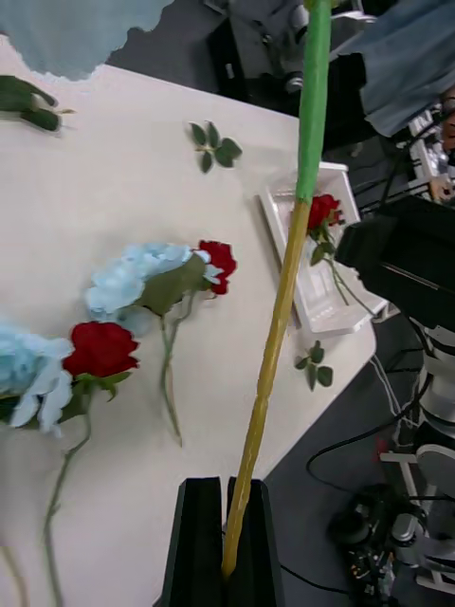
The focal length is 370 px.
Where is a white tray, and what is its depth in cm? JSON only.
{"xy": [319, 308], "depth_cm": 90.3}
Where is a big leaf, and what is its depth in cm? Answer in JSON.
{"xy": [160, 294], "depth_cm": 44.7}
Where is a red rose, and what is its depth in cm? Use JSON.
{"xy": [322, 207], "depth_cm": 84.3}
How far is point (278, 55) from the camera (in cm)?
219.7
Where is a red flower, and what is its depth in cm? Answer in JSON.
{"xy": [94, 348], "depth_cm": 40.0}
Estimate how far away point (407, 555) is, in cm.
204.1
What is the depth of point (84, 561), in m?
0.407
